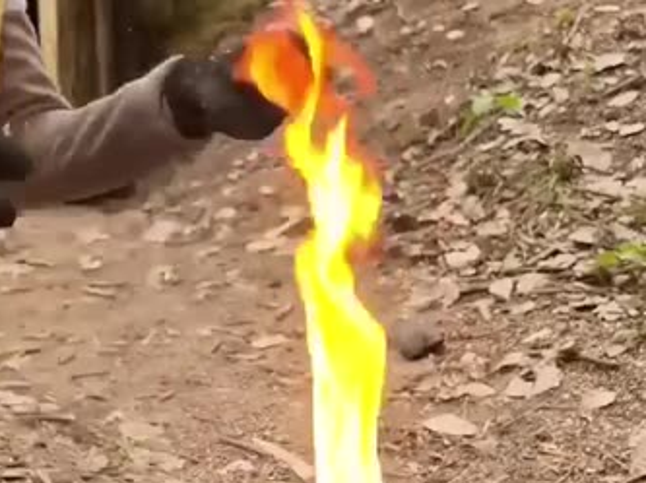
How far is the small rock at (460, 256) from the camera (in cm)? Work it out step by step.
Opposite edges: (445, 263), (481, 251)
Physical span ≈ 6.0 cm
Span in the image = √((481 − 445)² + (263 − 251)²) = 38 px
Focal length ≈ 1730 px
Distance from the camera = focal length × physical span ÷ span in the image = 1730 × 6.0 ÷ 38 = 273.2 cm
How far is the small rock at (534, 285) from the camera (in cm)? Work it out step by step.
Opposite edges: (515, 291), (549, 279)
Physical span ≈ 5.4 cm
Span in the image = √((549 − 515)² + (291 − 279)²) = 36 px
Distance from the camera = focal length × physical span ÷ span in the image = 1730 × 5.4 ÷ 36 = 259.5 cm
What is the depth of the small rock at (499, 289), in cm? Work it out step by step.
Opposite edges: (487, 289), (514, 289)
Physical span ≈ 4.0 cm
Span in the image = 514 − 487 = 27 px
Distance from the camera = focal length × physical span ÷ span in the image = 1730 × 4.0 ÷ 27 = 256.3 cm
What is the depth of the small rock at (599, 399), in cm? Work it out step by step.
Opposite edges: (580, 401), (617, 396)
Physical span ≈ 4.7 cm
Span in the image = √((617 − 580)² + (401 − 396)²) = 37 px
Distance from the camera = focal length × physical span ÷ span in the image = 1730 × 4.7 ÷ 37 = 219.8 cm
